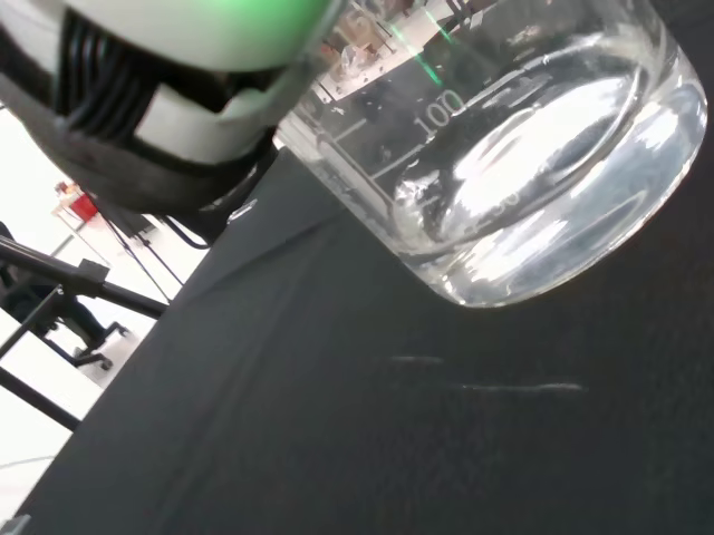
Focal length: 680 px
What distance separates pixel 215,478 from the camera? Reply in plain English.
Pixel 215,478 sits 14.7 inches from the camera.
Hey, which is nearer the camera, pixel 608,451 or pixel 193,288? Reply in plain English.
Between pixel 608,451 and pixel 193,288, the one more in the foreground is pixel 608,451.
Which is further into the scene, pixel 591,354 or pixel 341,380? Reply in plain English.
Of the two, pixel 591,354 and pixel 341,380, the farther is pixel 341,380.
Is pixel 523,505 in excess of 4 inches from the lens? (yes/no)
yes
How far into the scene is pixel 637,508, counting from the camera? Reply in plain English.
The distance from the camera to pixel 637,508 comes out to 7.7 inches.
